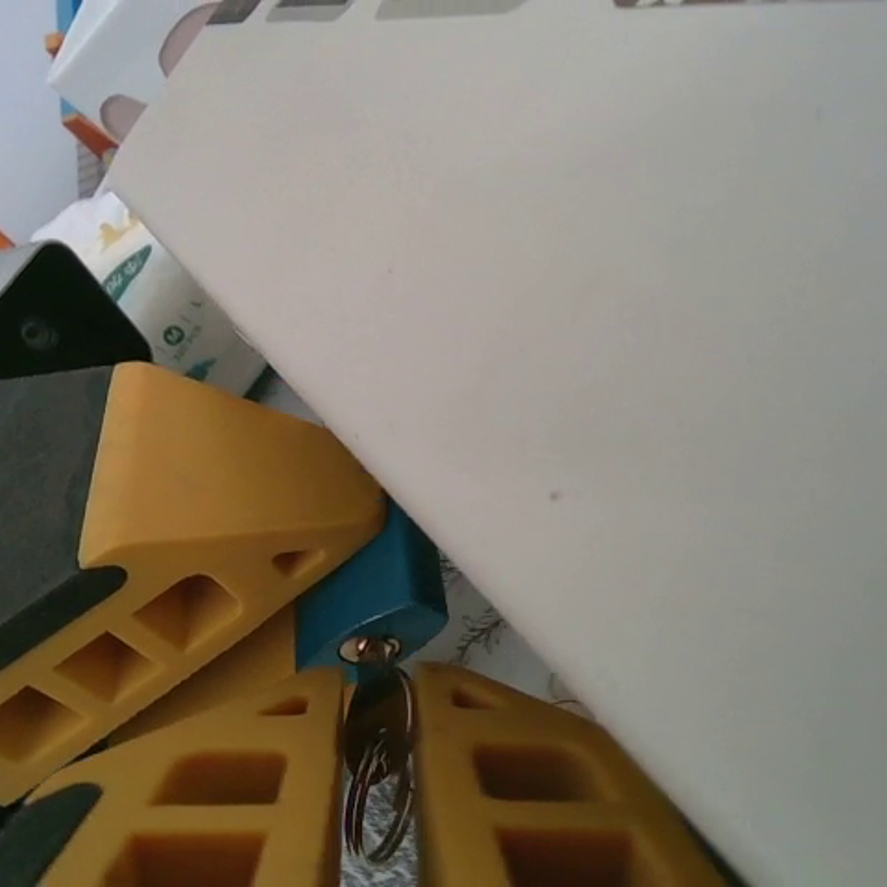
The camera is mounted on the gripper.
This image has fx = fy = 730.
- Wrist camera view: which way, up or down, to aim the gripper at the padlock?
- up
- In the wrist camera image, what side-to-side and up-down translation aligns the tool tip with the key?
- 0 millimeters to the left; 2 millimeters down
